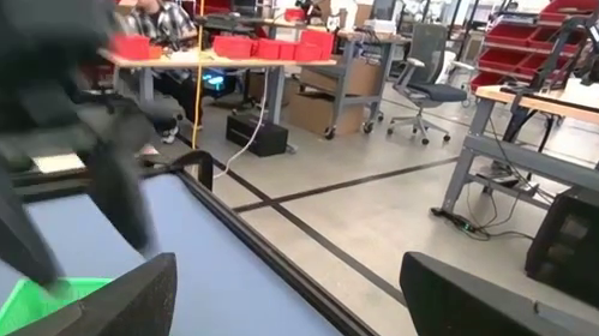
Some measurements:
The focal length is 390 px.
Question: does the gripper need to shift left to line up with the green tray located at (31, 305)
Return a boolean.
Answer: True

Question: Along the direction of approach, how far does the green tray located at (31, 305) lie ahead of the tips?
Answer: Approximately 8.8 inches.

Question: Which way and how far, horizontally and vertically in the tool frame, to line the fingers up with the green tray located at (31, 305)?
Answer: 9.0 inches to the left, 6.9 inches down.

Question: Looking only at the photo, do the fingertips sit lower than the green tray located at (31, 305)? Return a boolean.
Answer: False.

